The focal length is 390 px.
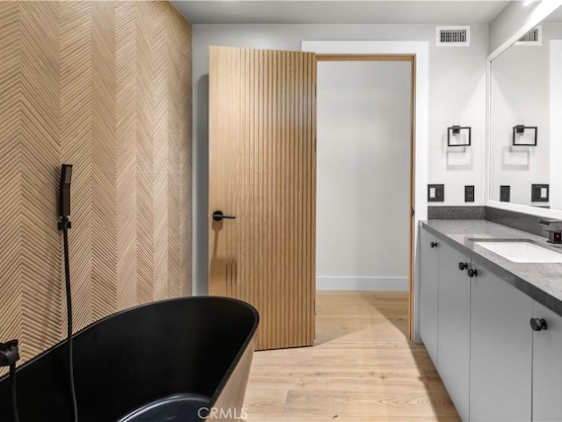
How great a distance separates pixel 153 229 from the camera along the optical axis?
88.5 inches

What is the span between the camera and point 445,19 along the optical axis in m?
2.66

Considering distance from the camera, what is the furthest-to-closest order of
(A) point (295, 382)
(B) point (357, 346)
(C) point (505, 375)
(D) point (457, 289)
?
(B) point (357, 346) → (A) point (295, 382) → (D) point (457, 289) → (C) point (505, 375)

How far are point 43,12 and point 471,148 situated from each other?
2614 millimetres

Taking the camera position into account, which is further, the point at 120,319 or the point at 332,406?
the point at 332,406

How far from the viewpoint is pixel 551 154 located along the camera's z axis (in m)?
1.93

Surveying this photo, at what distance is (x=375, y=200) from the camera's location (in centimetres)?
402

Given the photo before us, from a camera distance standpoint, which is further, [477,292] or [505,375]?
[477,292]

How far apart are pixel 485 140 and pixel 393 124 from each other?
1.32 m

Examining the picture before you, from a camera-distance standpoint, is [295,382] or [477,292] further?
[295,382]

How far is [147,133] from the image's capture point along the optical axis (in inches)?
85.3

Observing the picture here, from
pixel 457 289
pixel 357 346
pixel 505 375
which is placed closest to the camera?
pixel 505 375

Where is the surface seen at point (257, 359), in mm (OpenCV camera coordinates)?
(-157, 987, 2591)

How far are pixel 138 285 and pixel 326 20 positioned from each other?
2.13 meters

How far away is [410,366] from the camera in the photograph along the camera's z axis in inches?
94.9

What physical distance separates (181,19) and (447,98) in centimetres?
194

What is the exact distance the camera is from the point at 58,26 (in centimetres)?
146

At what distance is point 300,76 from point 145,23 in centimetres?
102

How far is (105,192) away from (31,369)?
30.9 inches

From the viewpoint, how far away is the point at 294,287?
8.95 ft

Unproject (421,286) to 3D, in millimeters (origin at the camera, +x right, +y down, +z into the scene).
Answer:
(995, 532, 2726)

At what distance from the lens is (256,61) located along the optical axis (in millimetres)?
2613

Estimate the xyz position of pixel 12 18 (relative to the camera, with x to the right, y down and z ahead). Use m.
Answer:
(-0.84, -0.60, 1.24)
